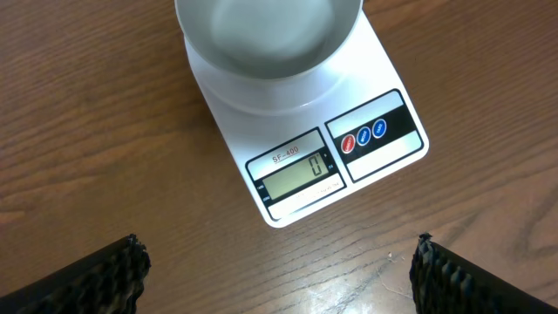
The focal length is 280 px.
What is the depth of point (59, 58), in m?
0.266
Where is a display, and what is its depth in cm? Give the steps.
Pixel: (309, 169)
Edge pixels: (267, 189), (324, 162)
Size in pixels = √((324 - 267)² + (189 - 162)²) = 63 px
True size ≈ 5.1 cm
Distance from the camera = focal length · true size / size in pixels = 280 · 5.1 / 63 = 22.7 cm
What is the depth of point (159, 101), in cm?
25.9
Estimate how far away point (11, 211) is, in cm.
25.5
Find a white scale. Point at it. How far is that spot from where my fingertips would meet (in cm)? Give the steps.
Where the fingertips would meet: at (278, 257), depth ≈ 9.5 cm
White scale: at (315, 149), depth ≈ 23.2 cm
Forward = object depth - fingertip depth = 23.2 - 9.5 = 13.7 cm
Right of the fingertips ≈ 2.8 cm
Down from the fingertips ≈ -4.0 cm
Total distance = √(forward² + right² + down²) = √(13.7² + 2.8² + (-4.0)²) = 14.5 cm
